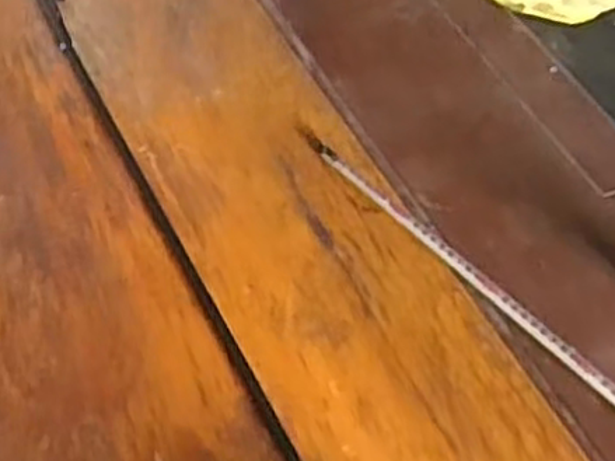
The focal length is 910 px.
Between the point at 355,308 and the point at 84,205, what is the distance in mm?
260

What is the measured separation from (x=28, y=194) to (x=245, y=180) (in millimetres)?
208

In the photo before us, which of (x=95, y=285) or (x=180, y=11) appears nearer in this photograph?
(x=95, y=285)

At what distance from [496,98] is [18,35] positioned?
1.702 feet

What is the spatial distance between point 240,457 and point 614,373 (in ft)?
1.077

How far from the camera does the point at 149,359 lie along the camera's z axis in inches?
30.20

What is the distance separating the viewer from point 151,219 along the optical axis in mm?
839

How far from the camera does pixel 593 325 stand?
0.857 m

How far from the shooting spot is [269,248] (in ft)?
2.787

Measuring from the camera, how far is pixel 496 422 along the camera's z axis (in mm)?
811

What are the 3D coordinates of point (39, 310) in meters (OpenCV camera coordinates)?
(-0.227, 0.070, 0.765)

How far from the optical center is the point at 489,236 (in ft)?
2.978

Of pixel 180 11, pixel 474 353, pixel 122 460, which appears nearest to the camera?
pixel 122 460

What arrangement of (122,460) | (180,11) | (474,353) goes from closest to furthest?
(122,460) < (474,353) < (180,11)

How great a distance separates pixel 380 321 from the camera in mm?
838

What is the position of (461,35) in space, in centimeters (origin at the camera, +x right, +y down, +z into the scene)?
(17.2, -22.2, 106.7)

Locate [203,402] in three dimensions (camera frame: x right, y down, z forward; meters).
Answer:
(-0.085, 0.139, 0.759)

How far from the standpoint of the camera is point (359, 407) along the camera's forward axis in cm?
79.1

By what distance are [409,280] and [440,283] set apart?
0.027 m

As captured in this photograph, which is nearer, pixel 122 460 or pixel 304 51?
pixel 122 460

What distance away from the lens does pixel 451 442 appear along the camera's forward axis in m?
0.789

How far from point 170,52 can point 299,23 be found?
0.161 meters
